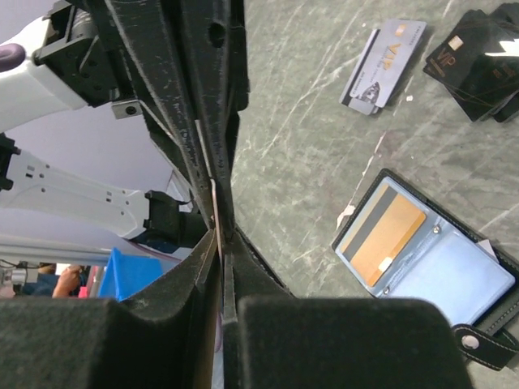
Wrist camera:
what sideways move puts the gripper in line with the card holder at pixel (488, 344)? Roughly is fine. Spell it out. right seventeen centimetres
